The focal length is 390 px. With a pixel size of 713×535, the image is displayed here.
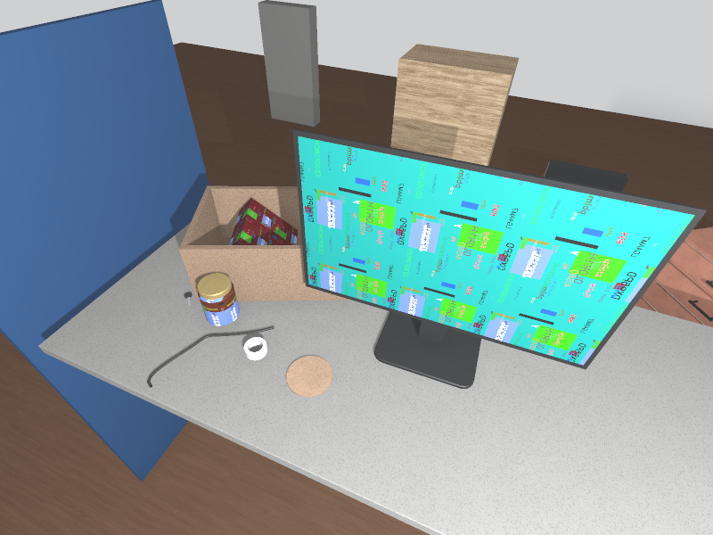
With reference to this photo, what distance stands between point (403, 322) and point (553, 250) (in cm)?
39.9

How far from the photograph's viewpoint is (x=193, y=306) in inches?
38.04

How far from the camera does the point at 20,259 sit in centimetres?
86.1

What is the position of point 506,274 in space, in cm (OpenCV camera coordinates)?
(26.4, 1.2, 69.5)

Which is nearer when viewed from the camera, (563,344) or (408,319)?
(563,344)

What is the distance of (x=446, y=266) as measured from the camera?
0.731m

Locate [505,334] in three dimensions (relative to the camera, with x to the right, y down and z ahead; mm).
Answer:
(298, 134, 789)

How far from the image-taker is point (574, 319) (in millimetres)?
706

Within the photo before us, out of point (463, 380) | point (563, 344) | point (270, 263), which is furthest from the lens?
point (270, 263)

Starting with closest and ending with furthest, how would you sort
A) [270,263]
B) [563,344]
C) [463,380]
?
[563,344] → [463,380] → [270,263]

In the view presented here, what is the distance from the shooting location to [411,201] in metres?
0.668

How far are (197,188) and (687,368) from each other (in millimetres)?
1423

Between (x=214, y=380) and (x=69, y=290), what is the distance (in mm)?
488

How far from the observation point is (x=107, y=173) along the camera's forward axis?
3.262 feet

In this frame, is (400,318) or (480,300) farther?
(400,318)

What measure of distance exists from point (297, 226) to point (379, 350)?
45.9cm

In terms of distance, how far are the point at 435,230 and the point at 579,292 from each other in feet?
0.860

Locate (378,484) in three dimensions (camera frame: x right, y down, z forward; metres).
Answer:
(0.038, 0.375, 0.683)

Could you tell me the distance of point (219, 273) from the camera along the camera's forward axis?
902 mm

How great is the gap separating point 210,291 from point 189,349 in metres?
0.139

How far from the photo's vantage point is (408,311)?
2.779 ft

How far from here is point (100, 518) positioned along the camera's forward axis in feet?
4.567
